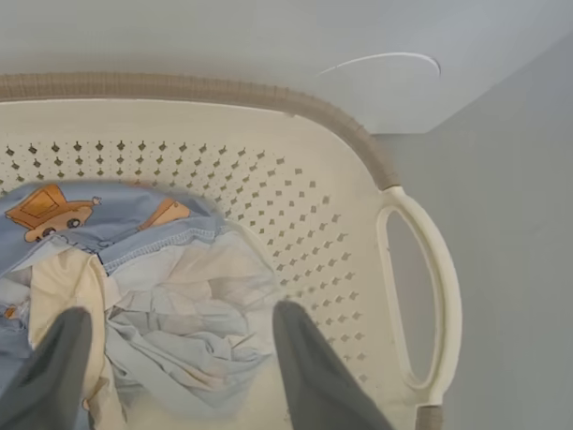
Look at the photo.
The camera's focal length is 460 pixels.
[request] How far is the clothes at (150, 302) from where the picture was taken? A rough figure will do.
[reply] 30 cm
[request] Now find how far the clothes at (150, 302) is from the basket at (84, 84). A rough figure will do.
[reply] 15 cm
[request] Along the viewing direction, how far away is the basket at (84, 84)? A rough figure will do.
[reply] 22 cm
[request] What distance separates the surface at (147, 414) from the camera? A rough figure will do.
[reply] 29 cm
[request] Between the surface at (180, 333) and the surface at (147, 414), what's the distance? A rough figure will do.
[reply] 6 cm
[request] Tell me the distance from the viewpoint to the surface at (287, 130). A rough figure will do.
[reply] 26 cm
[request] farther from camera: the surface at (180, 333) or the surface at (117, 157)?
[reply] the surface at (180, 333)
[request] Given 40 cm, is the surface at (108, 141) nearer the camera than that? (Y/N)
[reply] Y
